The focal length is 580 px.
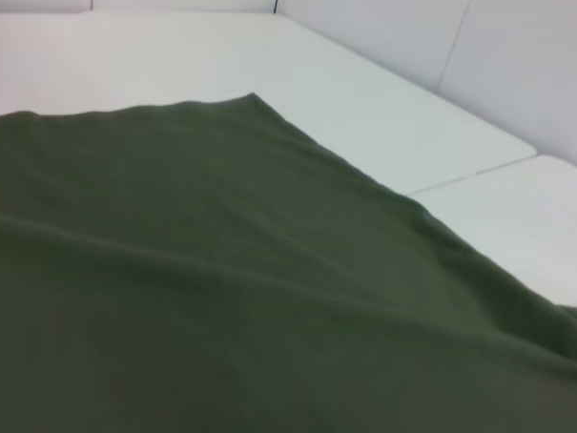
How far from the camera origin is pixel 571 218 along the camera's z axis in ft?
2.17

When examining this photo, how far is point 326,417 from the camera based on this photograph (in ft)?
1.14

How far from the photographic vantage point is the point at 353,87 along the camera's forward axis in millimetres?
870

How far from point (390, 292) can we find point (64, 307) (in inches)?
9.49

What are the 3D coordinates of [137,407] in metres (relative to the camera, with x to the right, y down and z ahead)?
(-0.083, 0.106, 0.322)

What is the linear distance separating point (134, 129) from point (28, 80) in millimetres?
140

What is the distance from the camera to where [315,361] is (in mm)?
380

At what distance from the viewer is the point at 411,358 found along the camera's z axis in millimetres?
403

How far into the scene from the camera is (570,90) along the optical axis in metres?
0.79

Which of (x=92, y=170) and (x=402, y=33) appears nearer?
(x=92, y=170)

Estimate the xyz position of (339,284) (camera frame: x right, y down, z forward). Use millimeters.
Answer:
(40, 54, 455)

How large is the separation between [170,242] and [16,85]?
0.30 meters

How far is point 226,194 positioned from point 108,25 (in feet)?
1.45

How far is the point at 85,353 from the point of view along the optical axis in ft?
1.13

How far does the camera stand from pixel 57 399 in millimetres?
315

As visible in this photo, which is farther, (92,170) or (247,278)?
(92,170)

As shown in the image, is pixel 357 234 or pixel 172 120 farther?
pixel 172 120

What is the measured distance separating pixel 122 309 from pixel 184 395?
0.258ft

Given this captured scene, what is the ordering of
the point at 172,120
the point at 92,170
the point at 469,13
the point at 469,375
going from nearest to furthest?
the point at 469,375 < the point at 92,170 < the point at 172,120 < the point at 469,13

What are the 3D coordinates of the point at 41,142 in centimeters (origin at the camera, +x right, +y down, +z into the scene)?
(-22.4, -6.7, 53.3)

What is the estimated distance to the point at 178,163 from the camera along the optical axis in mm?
561

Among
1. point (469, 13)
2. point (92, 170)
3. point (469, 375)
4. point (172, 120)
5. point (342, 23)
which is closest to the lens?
point (469, 375)

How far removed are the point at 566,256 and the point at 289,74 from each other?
453 millimetres
